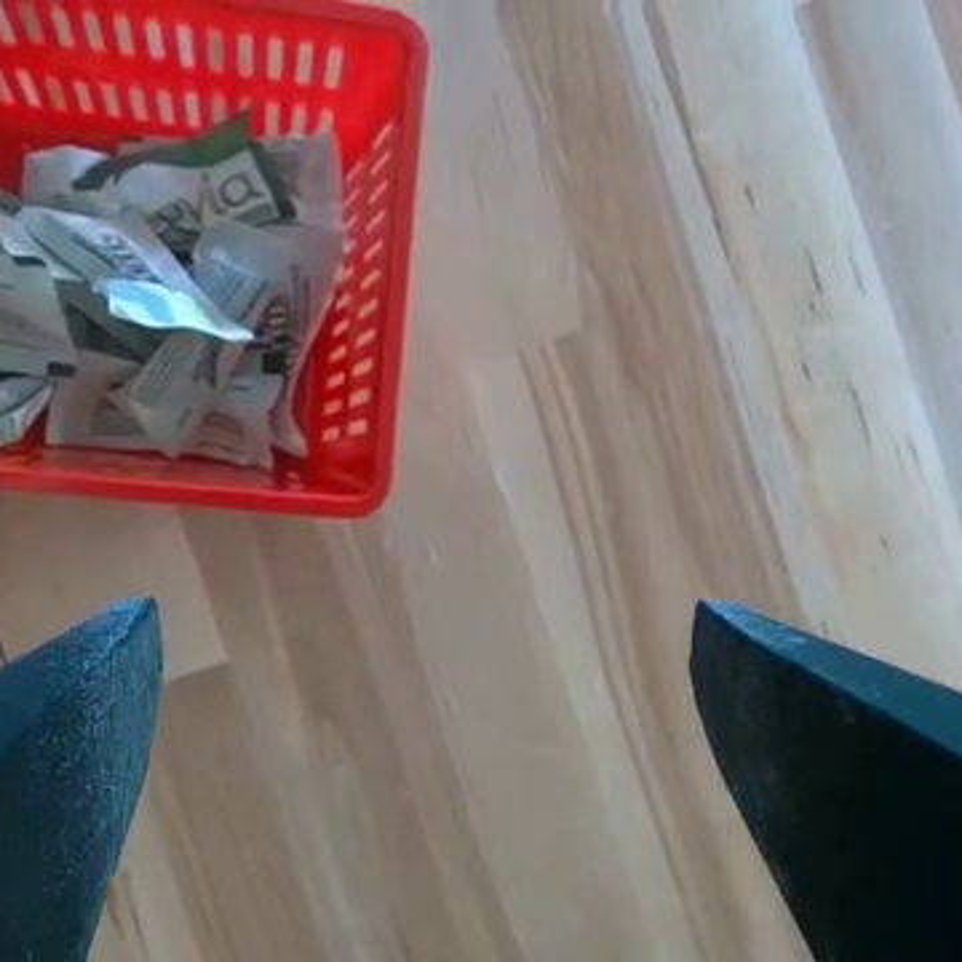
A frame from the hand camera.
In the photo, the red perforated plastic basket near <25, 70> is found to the left of the gripper.
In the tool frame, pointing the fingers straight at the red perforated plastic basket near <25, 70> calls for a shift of 0.093 m to the left and 0.076 m up.
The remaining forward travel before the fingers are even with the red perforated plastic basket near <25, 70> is 0.142 m.
